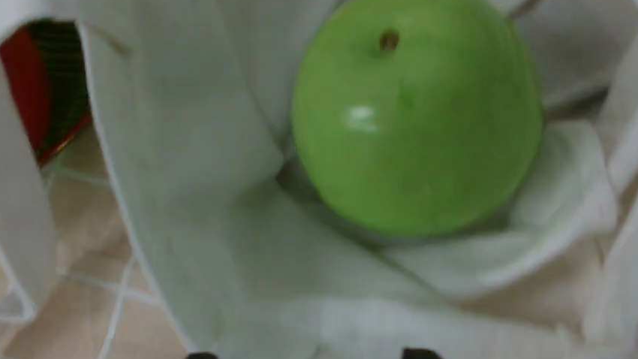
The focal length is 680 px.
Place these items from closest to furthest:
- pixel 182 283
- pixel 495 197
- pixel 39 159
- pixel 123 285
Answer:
1. pixel 182 283
2. pixel 495 197
3. pixel 39 159
4. pixel 123 285

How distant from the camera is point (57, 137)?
26.4 centimetres

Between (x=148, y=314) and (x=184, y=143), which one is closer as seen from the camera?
(x=184, y=143)

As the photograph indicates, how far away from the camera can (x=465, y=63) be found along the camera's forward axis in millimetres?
199

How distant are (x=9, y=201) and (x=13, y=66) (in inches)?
1.80

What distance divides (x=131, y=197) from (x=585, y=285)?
146 millimetres

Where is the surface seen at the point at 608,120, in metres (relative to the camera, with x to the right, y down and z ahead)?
(0.100, -0.020, 0.243)

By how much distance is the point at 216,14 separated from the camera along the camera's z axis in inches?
10.05

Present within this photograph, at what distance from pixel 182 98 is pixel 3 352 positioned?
0.132m

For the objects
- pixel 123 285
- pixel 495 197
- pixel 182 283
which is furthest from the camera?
pixel 123 285

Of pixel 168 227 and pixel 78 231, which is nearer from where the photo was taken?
pixel 168 227

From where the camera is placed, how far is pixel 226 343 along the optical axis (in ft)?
0.596

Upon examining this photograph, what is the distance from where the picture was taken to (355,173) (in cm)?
20.7

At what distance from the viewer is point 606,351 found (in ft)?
0.543

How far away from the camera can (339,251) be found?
23.4 cm

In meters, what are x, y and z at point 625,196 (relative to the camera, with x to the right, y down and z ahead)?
(0.095, 0.006, 0.218)

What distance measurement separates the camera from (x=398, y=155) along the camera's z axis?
20.0 cm

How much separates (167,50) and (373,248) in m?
0.099

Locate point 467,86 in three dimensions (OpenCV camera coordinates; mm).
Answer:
(42, -26, 198)

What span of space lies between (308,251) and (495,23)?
3.63 inches

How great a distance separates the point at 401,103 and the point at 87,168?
0.153 m

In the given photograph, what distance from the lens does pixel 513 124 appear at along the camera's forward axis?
0.671 feet

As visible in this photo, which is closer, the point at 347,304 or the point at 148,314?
the point at 347,304
